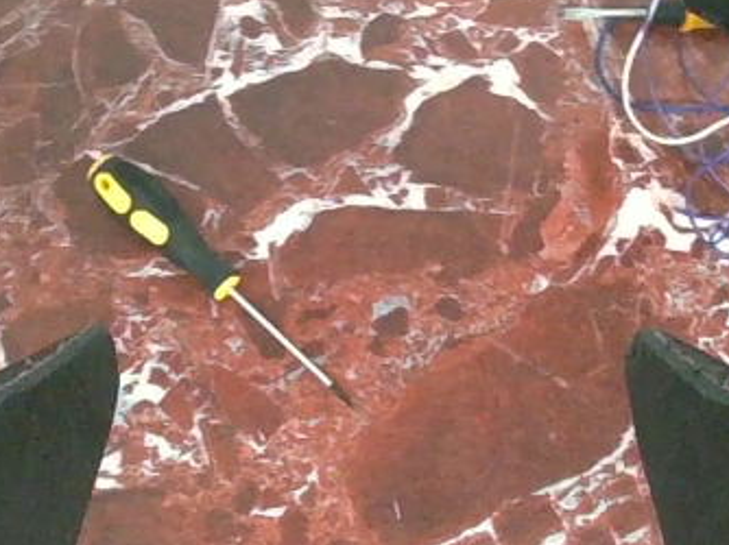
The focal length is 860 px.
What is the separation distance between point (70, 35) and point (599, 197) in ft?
0.90

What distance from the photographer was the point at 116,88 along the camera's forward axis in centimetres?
41.9

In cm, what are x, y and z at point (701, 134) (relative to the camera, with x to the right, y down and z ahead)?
(16.6, -6.8, 41.5)

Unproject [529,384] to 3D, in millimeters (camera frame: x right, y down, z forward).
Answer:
(73, 50, 381)

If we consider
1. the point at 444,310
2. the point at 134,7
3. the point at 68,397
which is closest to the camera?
the point at 68,397

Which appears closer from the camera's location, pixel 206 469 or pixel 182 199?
pixel 206 469

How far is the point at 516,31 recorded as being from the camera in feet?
1.41

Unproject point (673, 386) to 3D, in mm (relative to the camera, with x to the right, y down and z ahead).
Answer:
(46, 17, 127)

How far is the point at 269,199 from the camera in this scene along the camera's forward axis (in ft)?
1.32

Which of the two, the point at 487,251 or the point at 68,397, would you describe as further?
the point at 487,251

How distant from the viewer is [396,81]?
421 millimetres

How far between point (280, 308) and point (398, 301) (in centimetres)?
5.4

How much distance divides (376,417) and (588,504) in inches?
3.84

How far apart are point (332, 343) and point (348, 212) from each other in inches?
2.47

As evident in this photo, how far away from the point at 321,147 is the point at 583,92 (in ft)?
0.44

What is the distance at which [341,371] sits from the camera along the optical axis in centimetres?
38.2

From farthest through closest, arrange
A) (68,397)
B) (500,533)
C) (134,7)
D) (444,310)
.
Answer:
(134,7), (444,310), (500,533), (68,397)

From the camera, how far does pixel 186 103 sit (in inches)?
16.41

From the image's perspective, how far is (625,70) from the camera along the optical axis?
0.42 meters

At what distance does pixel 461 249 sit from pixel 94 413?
0.28 meters

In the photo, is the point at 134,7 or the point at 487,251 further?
the point at 134,7

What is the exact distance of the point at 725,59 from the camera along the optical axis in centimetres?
42.7

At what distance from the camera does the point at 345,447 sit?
37.3cm
